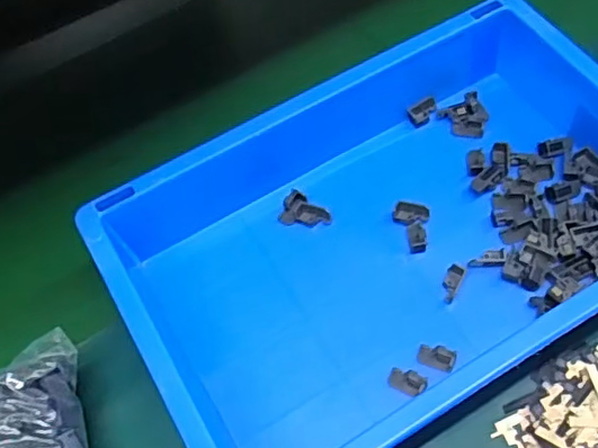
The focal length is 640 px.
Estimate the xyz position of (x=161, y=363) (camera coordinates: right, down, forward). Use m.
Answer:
(-0.067, 0.069, 0.317)

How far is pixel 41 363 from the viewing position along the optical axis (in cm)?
34.8

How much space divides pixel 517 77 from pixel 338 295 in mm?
200

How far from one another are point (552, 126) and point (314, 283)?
0.639 feet

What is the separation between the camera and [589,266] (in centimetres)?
35.6

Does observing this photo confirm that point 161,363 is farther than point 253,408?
No

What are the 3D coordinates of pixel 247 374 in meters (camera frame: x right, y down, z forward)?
(-0.029, 0.086, 0.362)

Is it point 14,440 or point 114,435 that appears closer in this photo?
point 14,440

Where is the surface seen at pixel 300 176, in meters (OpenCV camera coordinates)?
(0.002, -0.031, 0.435)

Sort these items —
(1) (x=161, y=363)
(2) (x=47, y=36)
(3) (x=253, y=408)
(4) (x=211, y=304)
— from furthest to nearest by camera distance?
(2) (x=47, y=36), (4) (x=211, y=304), (3) (x=253, y=408), (1) (x=161, y=363)

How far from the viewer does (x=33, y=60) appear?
55.9 centimetres

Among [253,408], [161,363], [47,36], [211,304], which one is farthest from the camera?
[47,36]

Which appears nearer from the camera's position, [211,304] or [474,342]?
[474,342]

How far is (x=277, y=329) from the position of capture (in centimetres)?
37.6

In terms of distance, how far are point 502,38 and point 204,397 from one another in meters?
0.30

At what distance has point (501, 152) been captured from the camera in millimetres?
415

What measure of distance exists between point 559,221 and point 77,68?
40.9 centimetres

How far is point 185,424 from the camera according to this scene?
296mm

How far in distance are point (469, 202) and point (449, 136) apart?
0.06 meters

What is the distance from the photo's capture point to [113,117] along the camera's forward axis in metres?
0.58

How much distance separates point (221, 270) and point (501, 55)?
24.2cm

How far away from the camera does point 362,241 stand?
15.67 inches

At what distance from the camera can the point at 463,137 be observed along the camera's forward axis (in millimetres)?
428
